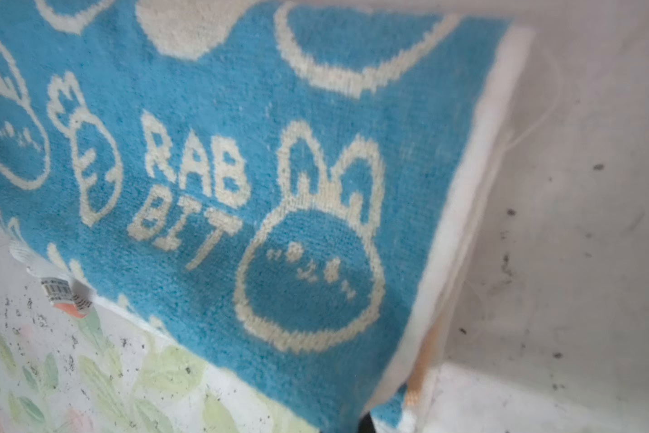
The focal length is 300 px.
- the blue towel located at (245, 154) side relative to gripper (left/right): left
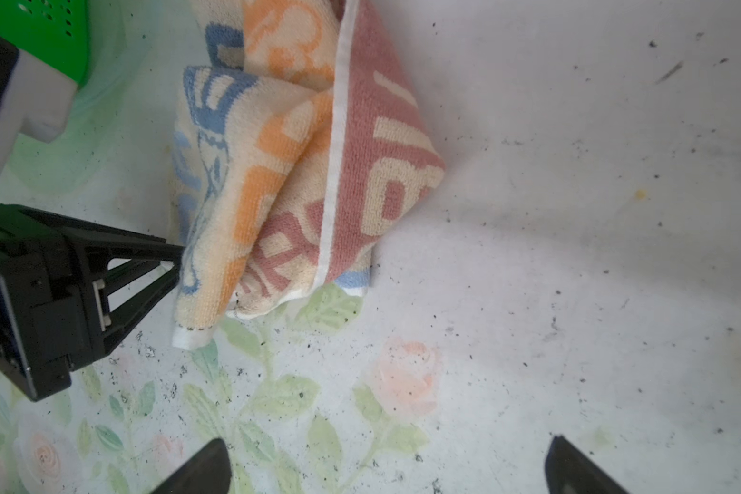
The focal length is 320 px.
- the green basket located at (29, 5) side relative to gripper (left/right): left
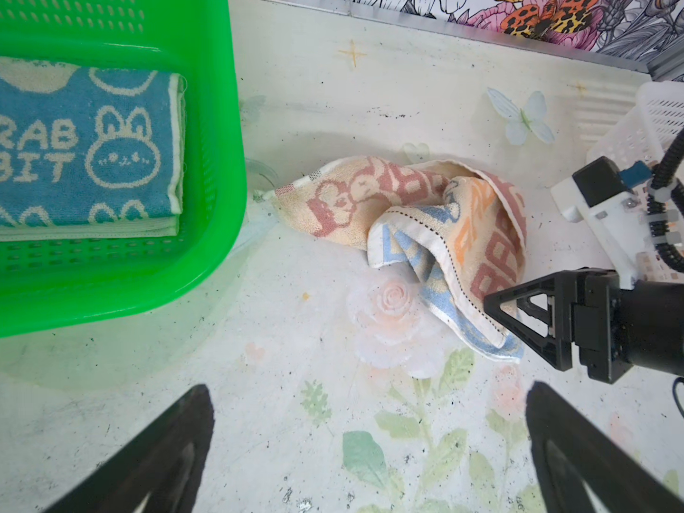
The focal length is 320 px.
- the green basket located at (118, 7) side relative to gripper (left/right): left
